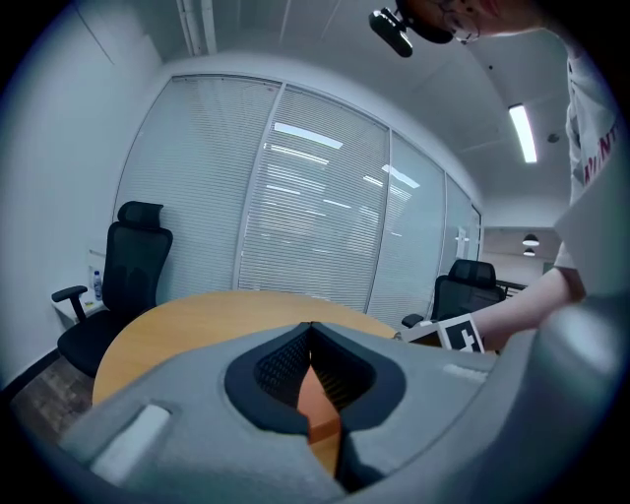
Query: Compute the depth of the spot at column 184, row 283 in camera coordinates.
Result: Its depth is about 85.2 cm.
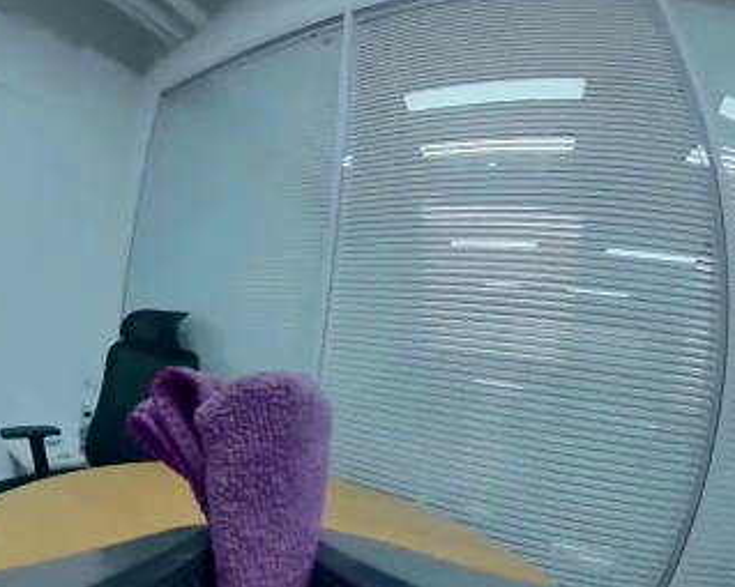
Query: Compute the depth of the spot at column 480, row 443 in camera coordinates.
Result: Its depth is about 89.7 cm.
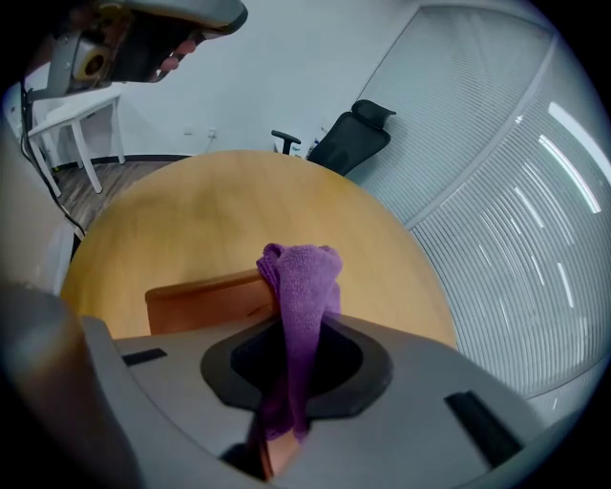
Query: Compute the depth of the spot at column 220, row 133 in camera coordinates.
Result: Its depth is about 117.3 cm.
